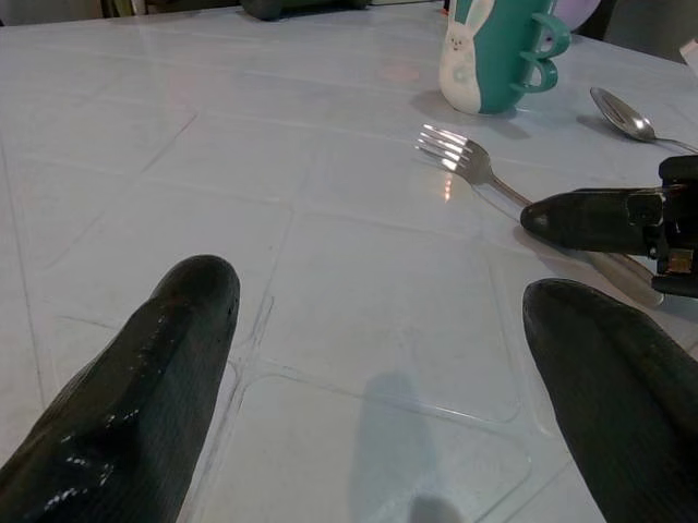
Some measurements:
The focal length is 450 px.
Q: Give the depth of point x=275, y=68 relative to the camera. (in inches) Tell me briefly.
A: Depth: 18.0 inches.
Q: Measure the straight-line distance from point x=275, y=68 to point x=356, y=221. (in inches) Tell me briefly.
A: Approximately 11.1 inches.
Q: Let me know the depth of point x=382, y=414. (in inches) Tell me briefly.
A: That's 6.4 inches.
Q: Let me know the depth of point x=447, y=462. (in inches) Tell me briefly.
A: It's 5.9 inches away.
